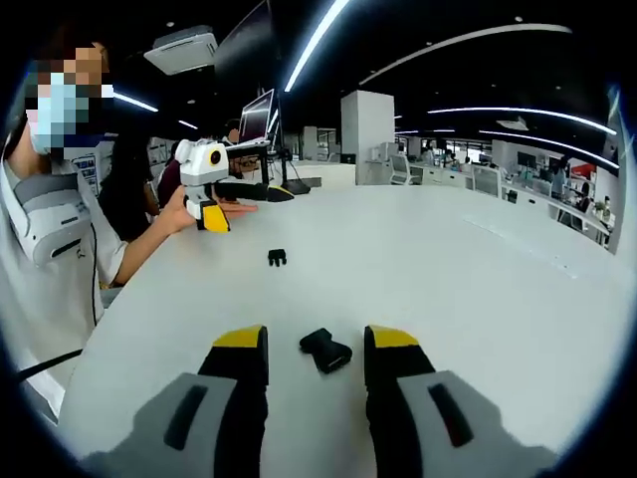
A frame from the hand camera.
Input: Find the depth of point <361, 155>.
Output: About 4.61 m.
Input: Find the depth of point <303, 128>.
Output: About 5.33 m.
Input: Find the depth of point <426, 193>.
Output: About 0.68 m.
Input: Find the depth of point <386, 67>.
Output: About 2.84 m.
Input: Find the depth of point <301, 101>.
Output: About 4.98 m.
Input: Find the depth of point <343, 251>.
Output: About 0.27 m.
Input: How far from the camera would you say point <287, 376> is?
Output: Estimated at 0.11 m.
